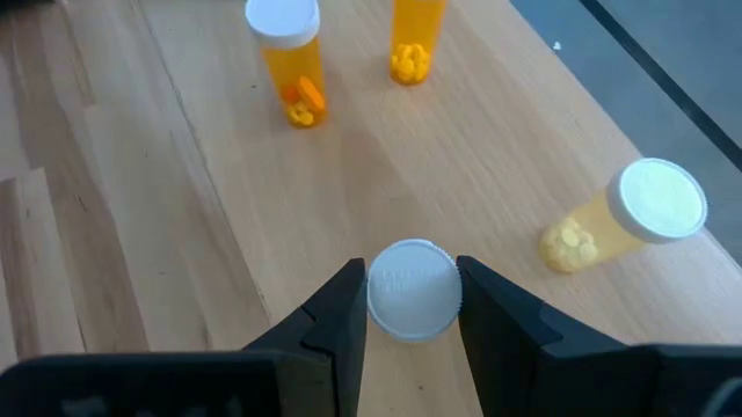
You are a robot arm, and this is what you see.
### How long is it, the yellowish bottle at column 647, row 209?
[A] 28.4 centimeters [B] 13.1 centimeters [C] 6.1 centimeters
[C]

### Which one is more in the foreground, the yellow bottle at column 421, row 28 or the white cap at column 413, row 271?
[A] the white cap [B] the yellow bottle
[A]

